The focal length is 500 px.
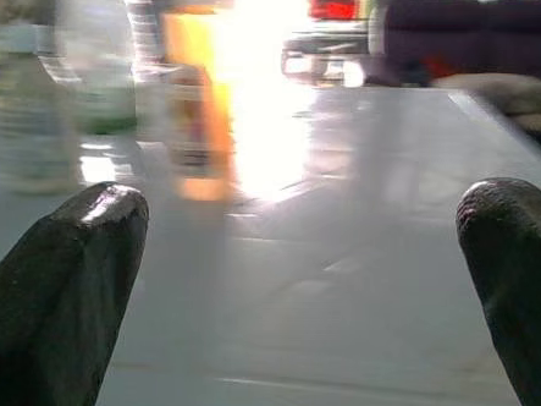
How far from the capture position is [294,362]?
0.239 meters

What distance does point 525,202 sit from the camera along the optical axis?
8.5 cm

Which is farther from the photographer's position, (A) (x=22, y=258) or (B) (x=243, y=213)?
(B) (x=243, y=213)

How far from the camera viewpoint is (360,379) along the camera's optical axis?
0.752 feet

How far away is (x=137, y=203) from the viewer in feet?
0.309

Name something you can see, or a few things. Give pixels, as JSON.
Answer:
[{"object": "green band", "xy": [109, 121]}]

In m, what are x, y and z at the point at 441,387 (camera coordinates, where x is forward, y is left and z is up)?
(0.222, -0.075, -0.080)

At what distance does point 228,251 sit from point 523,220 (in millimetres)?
269

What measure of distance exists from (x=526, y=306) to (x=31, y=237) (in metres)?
0.076

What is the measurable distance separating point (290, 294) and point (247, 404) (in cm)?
8.8

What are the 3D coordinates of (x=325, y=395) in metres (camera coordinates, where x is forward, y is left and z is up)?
(0.220, -0.024, -0.083)

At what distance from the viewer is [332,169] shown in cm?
48.2

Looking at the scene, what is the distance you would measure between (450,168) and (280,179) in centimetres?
18.4

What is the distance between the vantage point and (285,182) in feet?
1.456

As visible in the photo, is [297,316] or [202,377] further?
[297,316]

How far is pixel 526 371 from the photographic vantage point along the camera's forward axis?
7.9cm

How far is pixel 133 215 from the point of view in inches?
3.66

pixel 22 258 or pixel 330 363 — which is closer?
pixel 22 258
